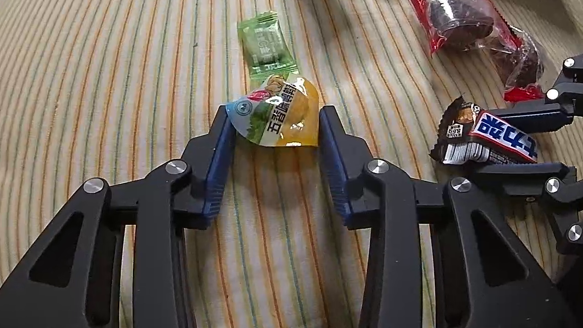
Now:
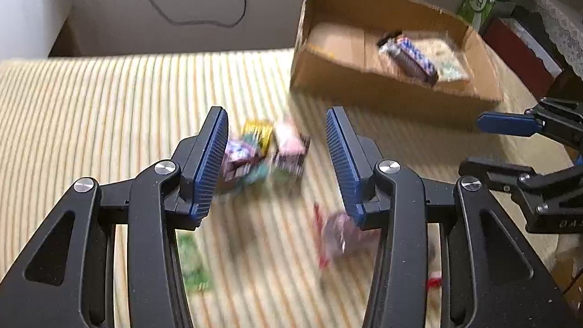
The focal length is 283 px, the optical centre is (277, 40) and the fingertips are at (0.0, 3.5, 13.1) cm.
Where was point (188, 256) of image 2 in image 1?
[269, 37]
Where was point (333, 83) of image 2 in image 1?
out of view
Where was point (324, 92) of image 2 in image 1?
out of view
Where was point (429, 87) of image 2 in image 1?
out of view
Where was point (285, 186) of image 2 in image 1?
out of view
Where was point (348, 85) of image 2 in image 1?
out of view
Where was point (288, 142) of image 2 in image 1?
out of view
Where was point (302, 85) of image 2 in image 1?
out of view
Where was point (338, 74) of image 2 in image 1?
out of view
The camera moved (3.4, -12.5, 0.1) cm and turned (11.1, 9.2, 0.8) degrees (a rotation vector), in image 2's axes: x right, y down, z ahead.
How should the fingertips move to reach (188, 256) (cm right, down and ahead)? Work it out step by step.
In image 1: (269, 37)
Lens distortion: too large to triangulate
Depth ≈ 15.2 cm
Right of the camera ≈ -6.4 cm
Down from the camera ≈ 15.6 cm
From the fingertips = (right, down, depth) - fingertips = (-6.4, 15.6, 15.2) - (0.0, 3.5, 13.1) = (-6.4, 12.1, 2.1) cm
Between the fingers? no
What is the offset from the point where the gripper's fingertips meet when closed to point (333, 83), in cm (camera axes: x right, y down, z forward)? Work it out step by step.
In image 1: out of view, so can't triangulate
Depth ≈ 27.1 cm
Right of the camera ≈ 5.5 cm
Down from the camera ≈ 4.2 cm
From the fingertips = (right, down, depth) - fingertips = (5.5, 4.2, 27.1) - (0.0, 3.5, 13.1) = (5.5, 0.7, 14.0) cm
Between the fingers? no
